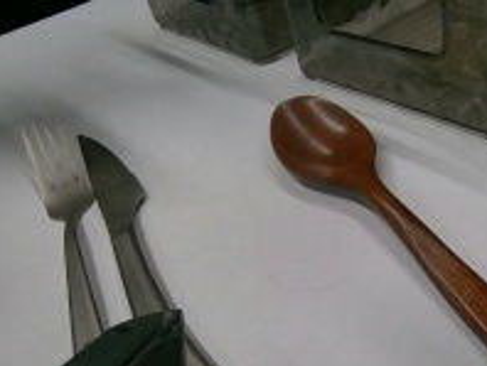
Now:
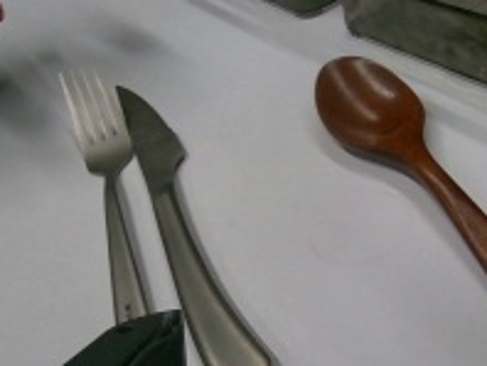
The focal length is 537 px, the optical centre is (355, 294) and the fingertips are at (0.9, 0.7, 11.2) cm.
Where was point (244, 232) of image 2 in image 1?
[204, 266]
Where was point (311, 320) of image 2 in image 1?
[270, 347]
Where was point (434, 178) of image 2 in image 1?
[386, 204]
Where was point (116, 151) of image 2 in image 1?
[77, 196]
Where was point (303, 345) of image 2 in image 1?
out of view
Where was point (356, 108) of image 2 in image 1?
[310, 144]
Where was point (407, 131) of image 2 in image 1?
[359, 162]
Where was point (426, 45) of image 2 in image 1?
[376, 83]
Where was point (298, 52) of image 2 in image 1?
[255, 95]
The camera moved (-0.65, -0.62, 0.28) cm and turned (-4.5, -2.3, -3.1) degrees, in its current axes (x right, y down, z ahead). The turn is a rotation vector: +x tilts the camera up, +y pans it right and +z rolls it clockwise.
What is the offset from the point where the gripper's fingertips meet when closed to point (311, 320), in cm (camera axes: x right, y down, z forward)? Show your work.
Match in image 1: (270, 347)
Lens distortion: small
With the camera's turn undone = (270, 347) rotated by (4.5, 2.3, 3.1) degrees = (291, 300)
Shift in x = 291 - 311 = -20 px
Pixels from centre = 291 - 355 = -64 px
Depth = (focal length · move right - pixels from centre · move ahead) / shift = (537 · (-0.65) - (-64) · 0.28) / (-20) = (-349.05 - (-17.92)) / (-20) = -331.13 / (-20) = 16.6 cm
Right of the camera = (x - centre x) · depth / focal length = (311 - 355) · 16.6 / 537 = -1.4 cm
Down from the camera = (y - centre y) · depth / focal length = (320 - 294) · 16.6 / 537 = 0.8 cm
Offset = (right, down, depth) - fingertips = (-1.4, 0.8, 16.6) - (0.9, 0.7, 11.2) = (-2.3, 0.1, 5.4) cm
Is that point where the fingertips would close? no
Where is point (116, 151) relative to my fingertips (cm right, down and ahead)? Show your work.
Match in image 1: (77, 196)
Lens distortion: small
With the camera's turn undone = (77, 196) rotated by (4.5, 2.3, 3.1) degrees = (106, 140)
Shift in y = 140 - 151 = -11 px
Pixels from centre = 140 - 294 = -154 px
Depth = (focal length · move down - pixels from centre · move ahead) / shift = (537 · (-0.62) - (-154) · 0.28) / (-11) = (-332.94 - (-43.12)) / (-11) = -289.82 / (-11) = 26.3 cm
Right of the camera = (x - centre x) · depth / focal length = (116 - 355) · 26.3 / 537 = -11.7 cm
Down from the camera = (y - centre y) · depth / focal length = (151 - 294) · 26.3 / 537 = -7.0 cm
Offset = (right, down, depth) - fingertips = (-11.7, -7.0, 26.3) - (0.9, 0.7, 11.2) = (-12.6, -7.7, 15.1) cm
Is that point where the fingertips would close? no
